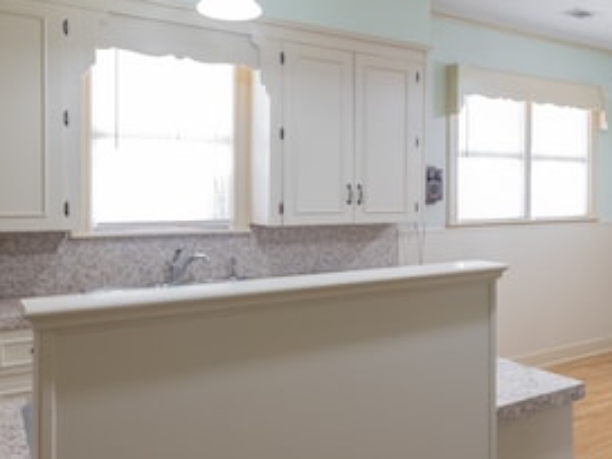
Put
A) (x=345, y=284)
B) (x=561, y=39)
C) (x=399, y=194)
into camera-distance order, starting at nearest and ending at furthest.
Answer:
(x=345, y=284), (x=399, y=194), (x=561, y=39)

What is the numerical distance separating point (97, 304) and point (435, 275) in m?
0.58

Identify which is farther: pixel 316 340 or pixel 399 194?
pixel 399 194

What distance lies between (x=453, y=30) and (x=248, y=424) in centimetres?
411

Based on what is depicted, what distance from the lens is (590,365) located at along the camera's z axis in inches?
194

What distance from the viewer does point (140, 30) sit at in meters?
3.32

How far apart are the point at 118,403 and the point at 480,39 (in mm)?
4387

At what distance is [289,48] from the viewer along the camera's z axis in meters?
3.58

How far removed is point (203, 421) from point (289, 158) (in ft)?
8.67

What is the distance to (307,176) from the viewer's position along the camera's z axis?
3616 mm

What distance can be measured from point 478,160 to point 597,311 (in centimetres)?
180

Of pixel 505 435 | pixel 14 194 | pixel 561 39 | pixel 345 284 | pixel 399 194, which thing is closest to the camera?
pixel 345 284

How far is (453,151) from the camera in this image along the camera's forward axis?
15.2 feet

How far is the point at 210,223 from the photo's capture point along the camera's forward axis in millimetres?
3711

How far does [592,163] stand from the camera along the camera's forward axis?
17.3ft

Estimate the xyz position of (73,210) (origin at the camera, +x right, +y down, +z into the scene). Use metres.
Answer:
(-1.02, -0.08, 3.22)

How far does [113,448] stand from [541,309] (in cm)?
455

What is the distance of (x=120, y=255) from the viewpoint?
3433 millimetres

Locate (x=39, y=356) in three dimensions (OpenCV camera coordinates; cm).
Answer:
(-33, 16, 90)

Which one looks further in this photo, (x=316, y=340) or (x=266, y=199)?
(x=266, y=199)

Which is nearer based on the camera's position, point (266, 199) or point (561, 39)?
point (266, 199)

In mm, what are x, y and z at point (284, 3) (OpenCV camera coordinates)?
(-82, -1220, 3609)

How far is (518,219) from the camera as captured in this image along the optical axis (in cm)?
491
